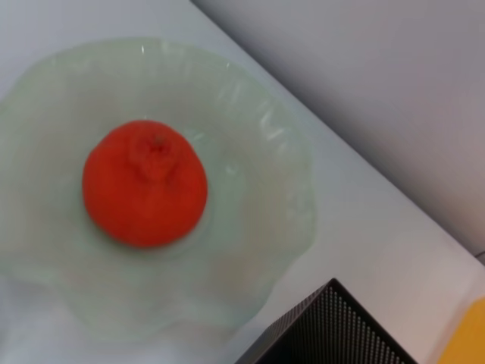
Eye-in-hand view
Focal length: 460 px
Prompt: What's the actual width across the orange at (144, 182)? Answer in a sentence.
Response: Side to side, the width of the orange at (144, 182) is about 8.4 centimeters.

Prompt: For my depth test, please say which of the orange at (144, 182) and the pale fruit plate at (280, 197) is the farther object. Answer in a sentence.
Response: Between the orange at (144, 182) and the pale fruit plate at (280, 197), the greater distance from the camera belongs to the pale fruit plate.

